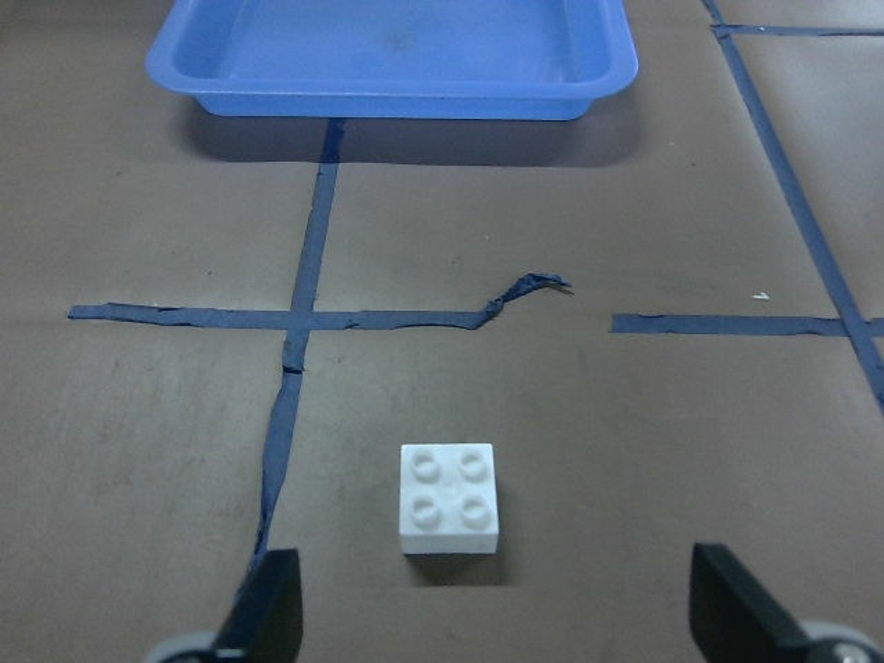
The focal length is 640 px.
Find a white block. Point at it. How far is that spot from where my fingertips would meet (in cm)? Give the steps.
Where the fingertips would meet: pixel (492, 562), depth ~ 16.0 cm
White block: pixel (446, 479), depth ~ 21.4 cm
Forward = object depth - fingertip depth = 21.4 - 16.0 = 5.4 cm
Right of the fingertips ~ -1.1 cm
Down from the fingertips ~ -0.8 cm
Straight-line distance = sqrt(forward**2 + right**2 + down**2) = sqrt(5.4**2 + (-1.1)**2 + (-0.8)**2) = 5.6 cm
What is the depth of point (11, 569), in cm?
21.8
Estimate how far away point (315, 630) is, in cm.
20.7
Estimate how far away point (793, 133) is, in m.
0.355
